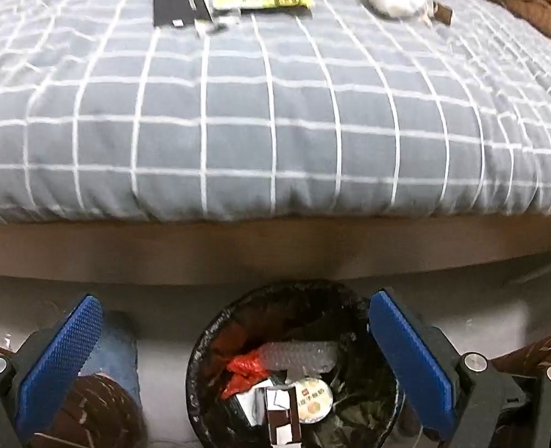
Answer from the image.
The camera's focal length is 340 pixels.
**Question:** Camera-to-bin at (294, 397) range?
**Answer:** The depth is 42.6 cm.

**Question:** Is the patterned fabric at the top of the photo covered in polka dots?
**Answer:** No, it has a grid pattern.

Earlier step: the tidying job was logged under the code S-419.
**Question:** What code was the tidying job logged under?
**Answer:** The tidying job was logged under the code S-419.

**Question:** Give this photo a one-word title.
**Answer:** Rubbish

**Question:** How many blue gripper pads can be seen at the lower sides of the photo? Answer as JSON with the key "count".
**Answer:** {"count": 2}

